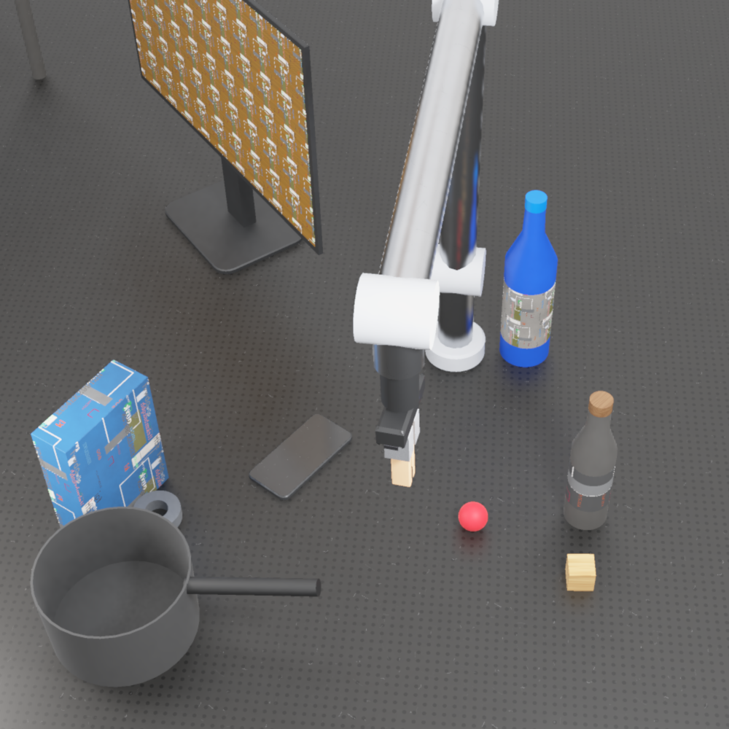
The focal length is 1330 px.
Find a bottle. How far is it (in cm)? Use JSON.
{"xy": [528, 289], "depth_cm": 193.4}
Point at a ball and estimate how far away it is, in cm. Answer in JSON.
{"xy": [473, 516], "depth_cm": 180.7}
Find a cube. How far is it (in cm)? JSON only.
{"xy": [580, 572], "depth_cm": 174.0}
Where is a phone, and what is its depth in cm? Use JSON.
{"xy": [299, 456], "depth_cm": 192.5}
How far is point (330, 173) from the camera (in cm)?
239.9
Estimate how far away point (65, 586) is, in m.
1.767
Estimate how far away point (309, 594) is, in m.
1.608
